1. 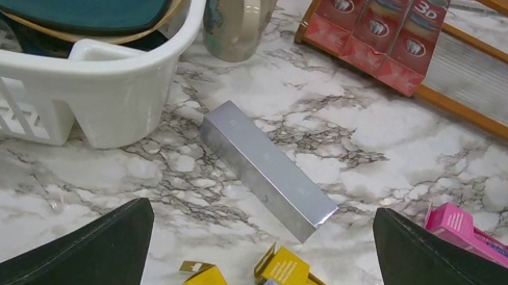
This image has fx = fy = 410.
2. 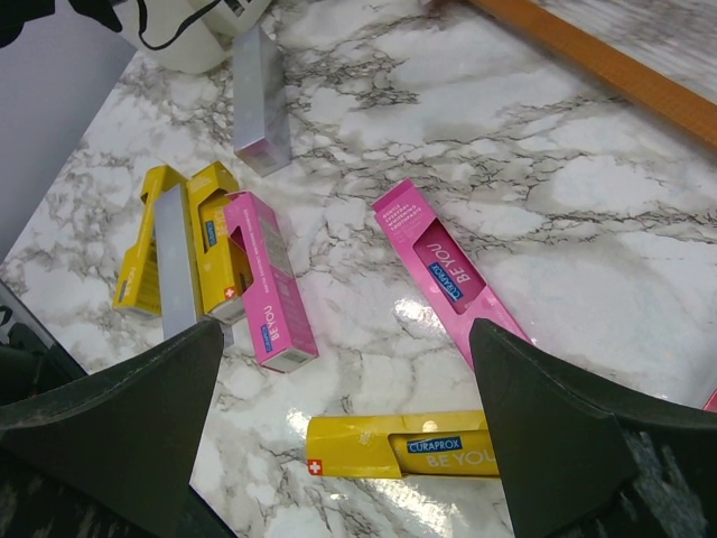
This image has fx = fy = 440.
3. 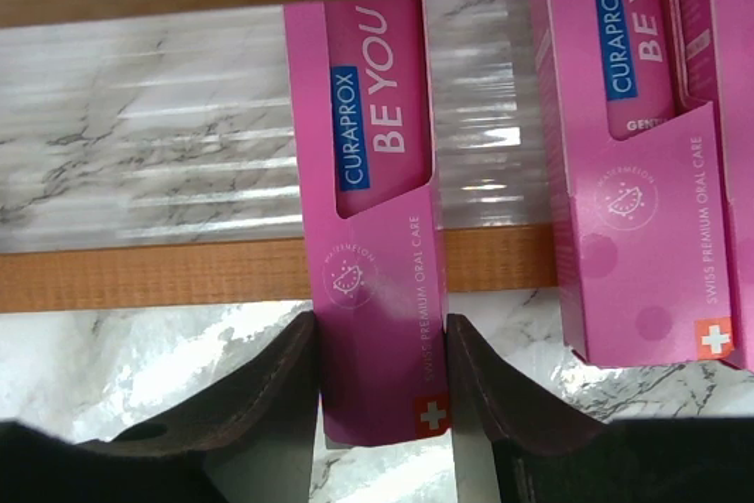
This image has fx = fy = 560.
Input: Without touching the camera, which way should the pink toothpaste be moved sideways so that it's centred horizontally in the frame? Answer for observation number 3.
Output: Left.
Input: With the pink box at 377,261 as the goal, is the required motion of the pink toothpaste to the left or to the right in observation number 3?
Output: Left.
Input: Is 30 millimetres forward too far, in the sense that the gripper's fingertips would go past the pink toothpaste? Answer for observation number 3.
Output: No.
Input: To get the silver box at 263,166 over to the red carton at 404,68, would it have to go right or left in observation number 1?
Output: Right.
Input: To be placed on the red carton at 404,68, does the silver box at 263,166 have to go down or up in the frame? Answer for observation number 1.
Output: Up.
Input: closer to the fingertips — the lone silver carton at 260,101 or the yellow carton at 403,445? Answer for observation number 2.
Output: The yellow carton.
